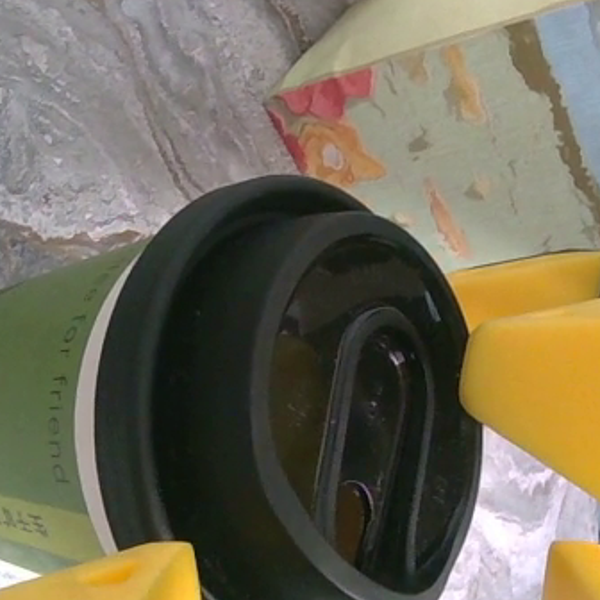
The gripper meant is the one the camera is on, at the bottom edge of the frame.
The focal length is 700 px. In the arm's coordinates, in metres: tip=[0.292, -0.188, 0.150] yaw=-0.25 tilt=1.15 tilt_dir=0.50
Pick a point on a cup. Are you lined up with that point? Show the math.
Cup: pixel (254, 406)
Where the gripper would land if lowered vertically: (298, 574)
Offset right in the image ≈ -0.012 m
Offset up in the image ≈ 0.022 m
Image right, in the arm's axes = (cos(yaw), sin(yaw)) = (cos(-0.25), sin(-0.25)) = (0.969, -0.247)
Image up, in the arm's axes = (-sin(yaw), cos(yaw)) = (0.247, 0.969)
Move = offset right * image right + offset up * image up = -0.012 * (0.969, -0.247) + 0.022 * (0.247, 0.969) = (-0.006, 0.024) m
Goal = tip + move = (0.292, -0.188) + (-0.006, 0.024) = (0.286, -0.164) m
Distance to move = sqrt((-0.006)^2 + 0.024^2) = 0.025 m
Lined up (within 0.02 m)? 0.025 >= 0.02, so no
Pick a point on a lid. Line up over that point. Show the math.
Lid: pixel (318, 425)
Where the gripper would land if lowered vertically: (298, 574)
Offset right in the image ≈ 0.013 m
Offset up in the image ≈ 0.022 m
Image right, in the arm's axes = (cos(yaw), sin(yaw)) = (cos(-0.25), sin(-0.25)) = (0.969, -0.247)
Image up, in the arm's axes = (-sin(yaw), cos(yaw)) = (0.247, 0.969)
Move = offset right * image right + offset up * image up = 0.013 * (0.969, -0.247) + 0.022 * (0.247, 0.969) = (0.018, 0.018) m
Goal = tip + move = (0.292, -0.188) + (0.018, 0.018) = (0.310, -0.170) m
Distance to move = sqrt(0.018^2 + 0.018^2) = 0.025 m
Already lined up (within 0.02 m)? 0.025 >= 0.02, so no
